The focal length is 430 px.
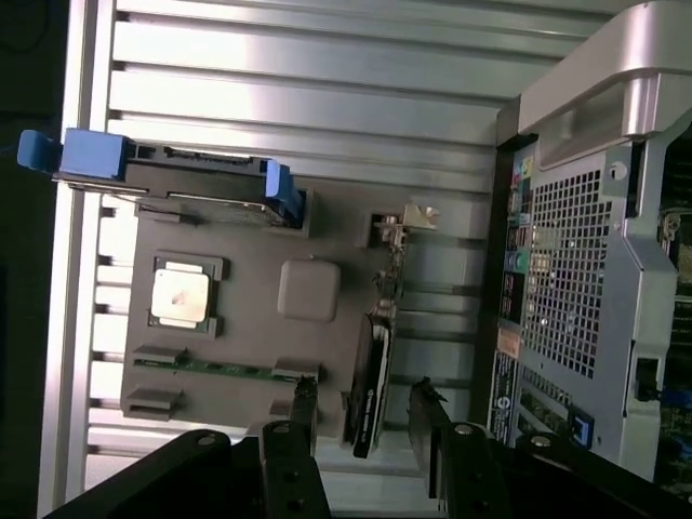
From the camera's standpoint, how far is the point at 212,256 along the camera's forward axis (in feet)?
1.125

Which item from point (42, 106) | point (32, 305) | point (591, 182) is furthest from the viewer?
point (32, 305)

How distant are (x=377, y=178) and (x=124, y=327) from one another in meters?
0.244

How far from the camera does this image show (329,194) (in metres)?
0.348

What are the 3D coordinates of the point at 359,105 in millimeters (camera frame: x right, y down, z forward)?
(12, -131, 349)

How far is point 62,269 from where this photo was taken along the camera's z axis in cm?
34.8

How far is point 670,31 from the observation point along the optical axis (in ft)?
0.603

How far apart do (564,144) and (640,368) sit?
14.3cm

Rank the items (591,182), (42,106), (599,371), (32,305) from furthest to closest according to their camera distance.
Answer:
(32,305) > (42,106) > (591,182) > (599,371)

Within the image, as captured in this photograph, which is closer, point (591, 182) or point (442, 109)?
point (591, 182)

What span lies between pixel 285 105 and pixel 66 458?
1.153ft

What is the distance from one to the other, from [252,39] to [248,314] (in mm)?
225

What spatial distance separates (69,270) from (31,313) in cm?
103.9

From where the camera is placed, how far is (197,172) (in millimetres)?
195

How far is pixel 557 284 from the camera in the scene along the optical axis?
0.852 feet

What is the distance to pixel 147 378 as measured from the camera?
346 millimetres

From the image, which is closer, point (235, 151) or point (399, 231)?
point (399, 231)

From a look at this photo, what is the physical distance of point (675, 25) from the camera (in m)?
0.183

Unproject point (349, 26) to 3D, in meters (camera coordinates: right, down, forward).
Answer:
(0.004, -0.195, 0.346)

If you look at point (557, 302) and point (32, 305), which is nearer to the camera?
point (557, 302)

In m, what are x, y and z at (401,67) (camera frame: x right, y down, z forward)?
(0.046, -0.162, 0.348)

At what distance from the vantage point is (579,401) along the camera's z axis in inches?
8.87

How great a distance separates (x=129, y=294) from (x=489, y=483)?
0.341 m
